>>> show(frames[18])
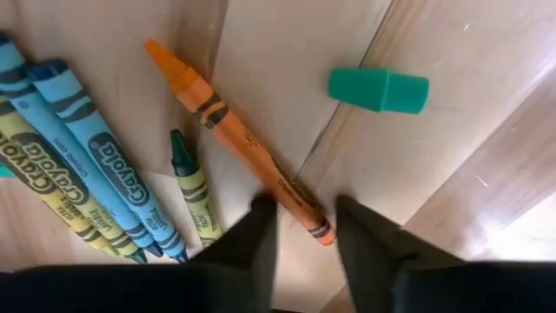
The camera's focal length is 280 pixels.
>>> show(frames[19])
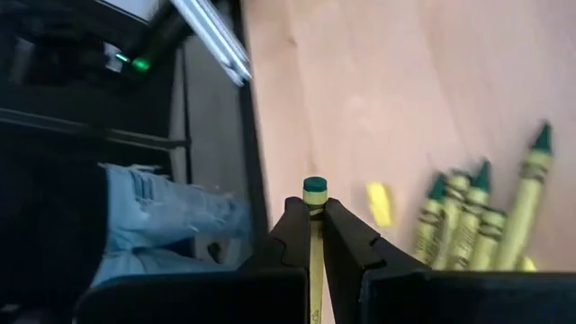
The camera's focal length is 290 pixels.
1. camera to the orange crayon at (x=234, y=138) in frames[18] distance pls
Maybe 3 in.
